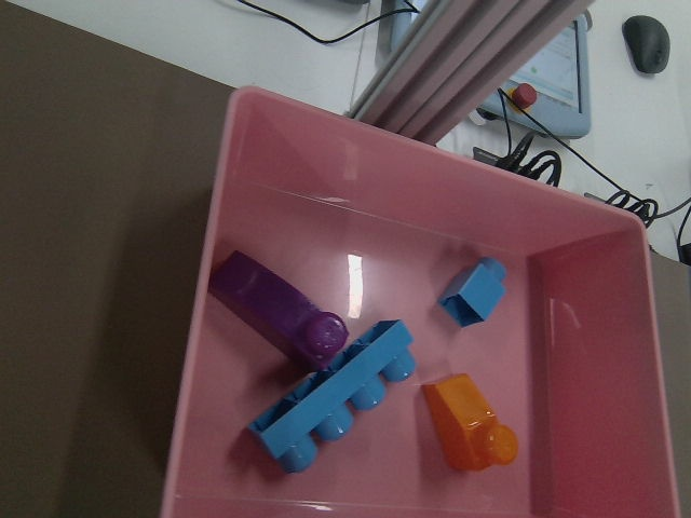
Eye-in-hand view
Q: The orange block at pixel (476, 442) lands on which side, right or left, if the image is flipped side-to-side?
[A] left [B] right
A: [A]
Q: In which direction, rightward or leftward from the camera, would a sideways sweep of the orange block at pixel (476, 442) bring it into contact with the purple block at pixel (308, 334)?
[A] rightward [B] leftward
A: [B]
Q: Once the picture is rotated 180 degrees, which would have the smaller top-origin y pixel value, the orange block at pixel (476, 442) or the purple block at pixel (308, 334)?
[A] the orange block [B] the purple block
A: [A]
